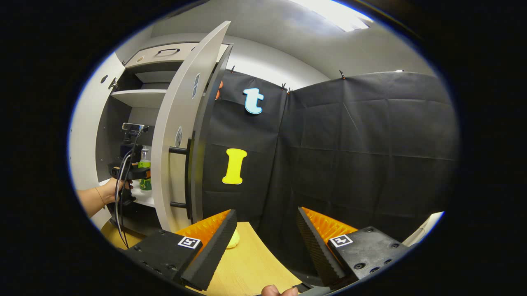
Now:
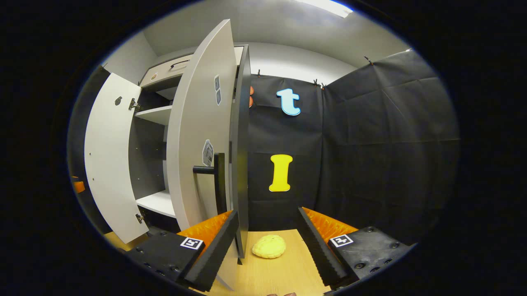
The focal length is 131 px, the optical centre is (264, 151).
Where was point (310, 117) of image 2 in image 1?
[269, 118]
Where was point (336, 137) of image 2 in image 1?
[290, 139]
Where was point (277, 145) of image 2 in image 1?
[234, 140]
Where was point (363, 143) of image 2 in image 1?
[315, 147]
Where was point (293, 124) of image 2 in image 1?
[252, 122]
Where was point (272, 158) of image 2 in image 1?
[228, 151]
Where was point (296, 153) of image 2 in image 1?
[251, 149]
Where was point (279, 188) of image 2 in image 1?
[232, 180]
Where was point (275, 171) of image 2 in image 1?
[229, 164]
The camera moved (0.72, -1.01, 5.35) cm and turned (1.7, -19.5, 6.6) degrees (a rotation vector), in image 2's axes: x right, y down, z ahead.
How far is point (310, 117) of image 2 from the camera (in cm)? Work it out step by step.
Match in image 1: (269, 118)
Lens distortion: too large to triangulate
Depth ≈ 103.9 cm
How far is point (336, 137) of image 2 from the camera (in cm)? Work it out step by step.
Match in image 1: (290, 139)
Lens distortion: too large to triangulate
Depth ≈ 90.5 cm
